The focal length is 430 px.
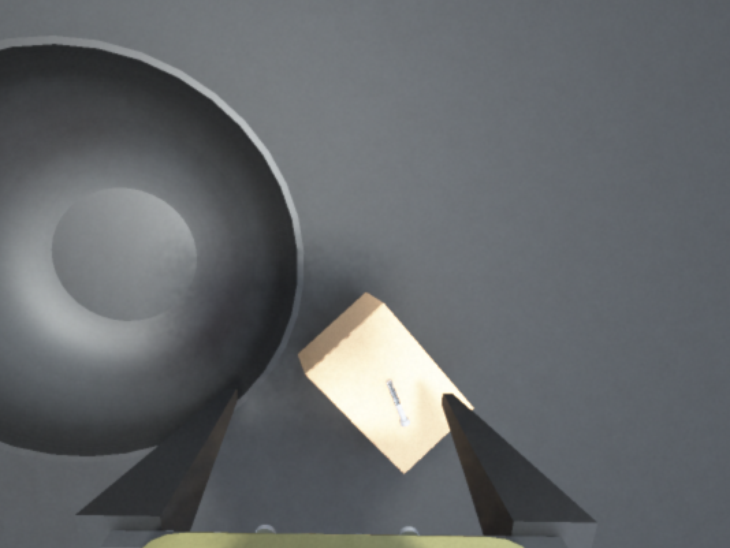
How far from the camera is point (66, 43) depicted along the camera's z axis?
0.552 feet

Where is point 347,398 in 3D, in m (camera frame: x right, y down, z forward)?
(-0.010, 0.072, 0.242)

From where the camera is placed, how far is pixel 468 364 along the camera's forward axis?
0.303 m

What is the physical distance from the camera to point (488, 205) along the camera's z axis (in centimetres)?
29.1

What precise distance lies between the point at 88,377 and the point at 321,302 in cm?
13.6

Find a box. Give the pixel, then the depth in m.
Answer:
[362, 375], 0.243 m

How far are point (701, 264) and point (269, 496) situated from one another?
1.204 ft

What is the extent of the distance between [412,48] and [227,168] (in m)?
0.134

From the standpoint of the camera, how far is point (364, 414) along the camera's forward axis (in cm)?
24.6

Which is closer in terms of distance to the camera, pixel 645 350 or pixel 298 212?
pixel 298 212

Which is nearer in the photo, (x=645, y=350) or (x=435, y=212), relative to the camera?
(x=435, y=212)

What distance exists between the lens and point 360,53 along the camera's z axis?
256 millimetres

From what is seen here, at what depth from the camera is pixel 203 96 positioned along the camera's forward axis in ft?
0.612

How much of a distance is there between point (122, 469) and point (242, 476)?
2.85 inches

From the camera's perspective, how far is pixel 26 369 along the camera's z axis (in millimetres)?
209

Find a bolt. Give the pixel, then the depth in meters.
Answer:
(397, 403), 0.246 meters

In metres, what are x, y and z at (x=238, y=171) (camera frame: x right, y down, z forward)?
(-0.066, -0.052, 0.220)

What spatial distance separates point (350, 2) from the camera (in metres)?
0.251
